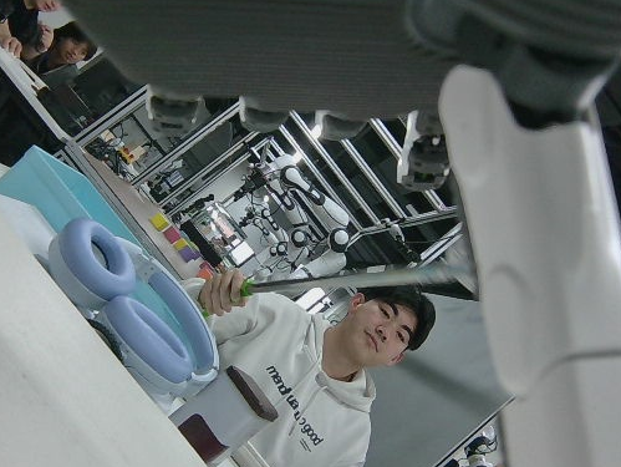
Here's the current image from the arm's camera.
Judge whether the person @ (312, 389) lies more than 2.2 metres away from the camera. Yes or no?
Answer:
no
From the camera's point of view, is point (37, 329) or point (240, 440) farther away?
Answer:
point (240, 440)
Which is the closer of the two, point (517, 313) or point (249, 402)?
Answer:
point (517, 313)
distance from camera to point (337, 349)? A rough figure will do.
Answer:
1.36 metres
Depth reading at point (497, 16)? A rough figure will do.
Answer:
0.07 metres
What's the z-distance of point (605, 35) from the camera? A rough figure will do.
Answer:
0.07 metres
